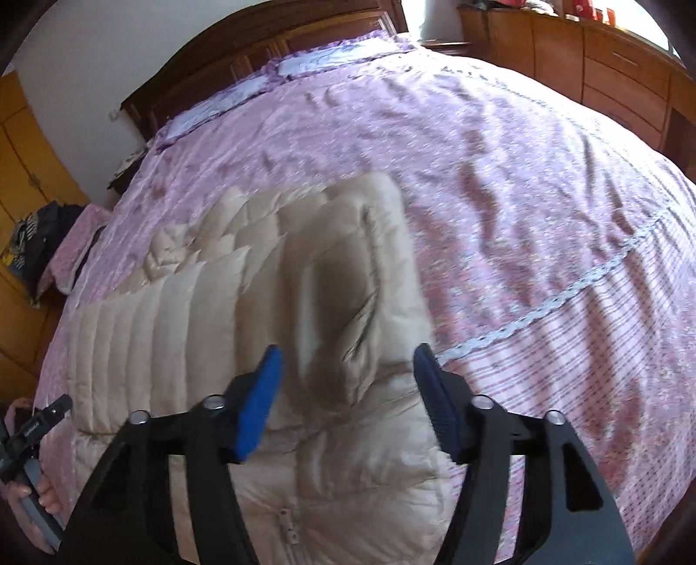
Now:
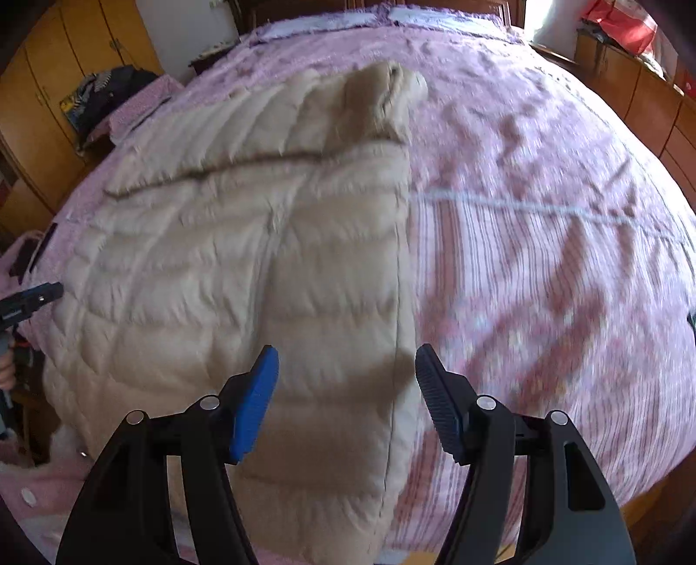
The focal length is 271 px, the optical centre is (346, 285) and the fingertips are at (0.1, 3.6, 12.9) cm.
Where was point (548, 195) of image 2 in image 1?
[552, 273]
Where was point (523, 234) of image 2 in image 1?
[546, 353]
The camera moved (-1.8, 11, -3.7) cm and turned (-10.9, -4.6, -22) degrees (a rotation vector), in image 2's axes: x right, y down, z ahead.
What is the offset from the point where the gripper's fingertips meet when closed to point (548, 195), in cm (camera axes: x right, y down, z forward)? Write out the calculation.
Same point in image 1: (552, 273)
Lens distortion: too large to triangulate
Depth ≈ 19.2 cm
Right of the camera ≈ 19.1 cm
Down from the camera ≈ -8.6 cm
Offset = (right, down, depth) - fingertips = (19.1, -8.6, 19.2) - (0.1, 3.6, 12.9) = (19.0, -12.2, 6.3) cm
Between the fingers? no
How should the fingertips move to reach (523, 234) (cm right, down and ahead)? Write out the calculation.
Same point in image 1: (546, 353)
Lens distortion: too large to triangulate
Depth ≈ 17.5 cm
Right of the camera ≈ 13.9 cm
Down from the camera ≈ -4.0 cm
Offset = (right, down, depth) - fingertips = (13.9, -4.0, 17.5) - (0.1, 3.6, 12.9) = (13.8, -7.6, 4.6) cm
Between the fingers? no
